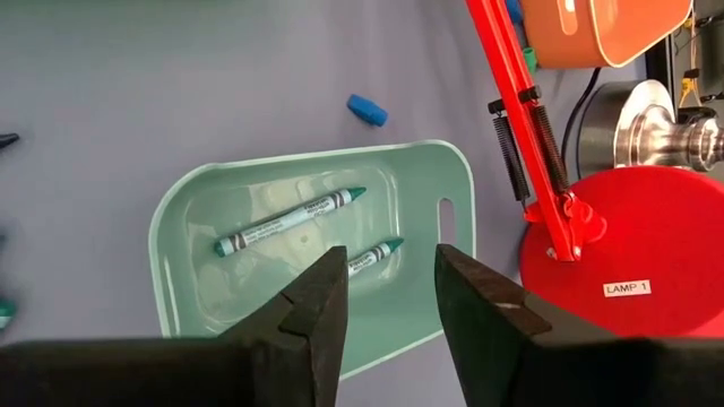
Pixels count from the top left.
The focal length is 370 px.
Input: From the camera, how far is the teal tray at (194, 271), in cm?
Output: 18.6 centimetres.
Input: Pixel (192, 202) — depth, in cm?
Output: 18.2 centimetres.
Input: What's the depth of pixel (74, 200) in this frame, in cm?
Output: 15.9 centimetres.
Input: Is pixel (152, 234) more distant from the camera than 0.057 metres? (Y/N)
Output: Y.
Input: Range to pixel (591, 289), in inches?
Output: 10.0 inches.
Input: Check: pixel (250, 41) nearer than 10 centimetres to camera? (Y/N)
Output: N.
